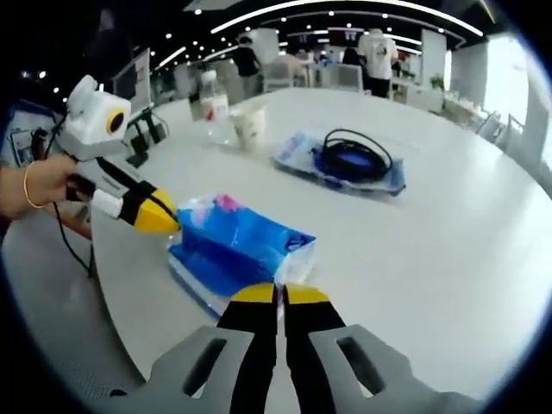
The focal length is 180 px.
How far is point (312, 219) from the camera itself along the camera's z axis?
0.692 ft

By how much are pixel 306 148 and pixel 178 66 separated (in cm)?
483.2

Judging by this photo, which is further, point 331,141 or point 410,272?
point 331,141

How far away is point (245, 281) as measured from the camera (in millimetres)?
131

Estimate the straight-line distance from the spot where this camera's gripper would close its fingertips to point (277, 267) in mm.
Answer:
21

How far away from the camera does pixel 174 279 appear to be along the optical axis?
16.5cm

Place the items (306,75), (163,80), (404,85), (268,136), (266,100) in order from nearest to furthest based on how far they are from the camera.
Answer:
(268,136), (266,100), (404,85), (306,75), (163,80)

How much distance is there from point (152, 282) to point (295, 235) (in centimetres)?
17.4

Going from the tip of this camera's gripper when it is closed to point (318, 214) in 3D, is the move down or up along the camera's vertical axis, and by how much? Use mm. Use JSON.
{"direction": "up", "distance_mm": 43}

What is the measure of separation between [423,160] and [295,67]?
118.12 inches

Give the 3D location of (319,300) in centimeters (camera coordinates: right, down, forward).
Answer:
(2.0, 4.9, 8.2)

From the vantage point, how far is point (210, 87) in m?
0.311

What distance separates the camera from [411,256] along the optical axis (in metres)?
0.154

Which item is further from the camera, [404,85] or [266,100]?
[404,85]

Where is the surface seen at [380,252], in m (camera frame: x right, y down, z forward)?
(0.106, 0.050, 0.166)

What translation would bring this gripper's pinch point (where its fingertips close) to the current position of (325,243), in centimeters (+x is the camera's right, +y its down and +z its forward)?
(3.7, -1.4, 5.7)

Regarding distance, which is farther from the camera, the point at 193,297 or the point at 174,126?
the point at 174,126

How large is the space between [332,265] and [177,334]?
167 mm

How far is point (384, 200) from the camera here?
0.219 m

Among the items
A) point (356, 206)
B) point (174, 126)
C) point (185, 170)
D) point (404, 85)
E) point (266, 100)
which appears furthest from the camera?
point (404, 85)

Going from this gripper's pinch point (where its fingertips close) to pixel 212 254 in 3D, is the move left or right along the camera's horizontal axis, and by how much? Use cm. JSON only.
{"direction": "left", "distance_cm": 7.0}

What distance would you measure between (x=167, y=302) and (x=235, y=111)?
1.140ft

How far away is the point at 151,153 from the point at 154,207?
18.23 inches

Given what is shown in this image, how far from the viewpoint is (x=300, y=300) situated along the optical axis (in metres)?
0.083

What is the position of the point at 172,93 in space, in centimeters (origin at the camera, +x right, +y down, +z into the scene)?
(-258.6, -266.2, 324.7)

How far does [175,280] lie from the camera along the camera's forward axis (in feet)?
0.536

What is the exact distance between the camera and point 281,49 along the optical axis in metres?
2.519
